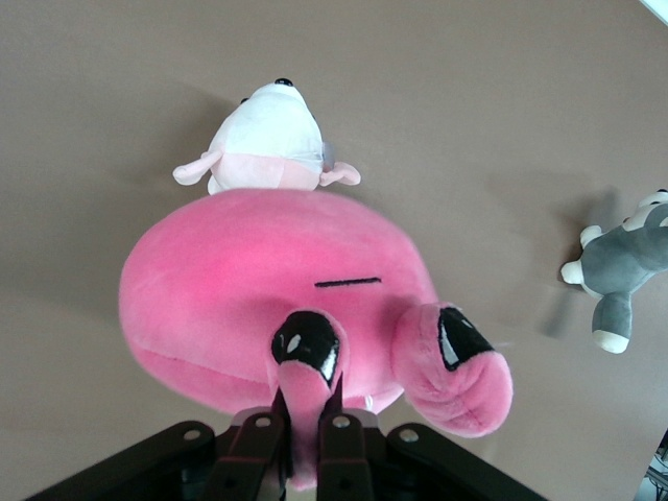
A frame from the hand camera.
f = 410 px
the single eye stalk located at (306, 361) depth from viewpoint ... 136 mm
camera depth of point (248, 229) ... 195 mm
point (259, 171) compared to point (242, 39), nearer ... Point (259, 171)
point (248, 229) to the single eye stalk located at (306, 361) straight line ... 83 mm
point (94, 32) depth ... 408 mm
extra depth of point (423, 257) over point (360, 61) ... 90 mm
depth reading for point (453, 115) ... 569 mm
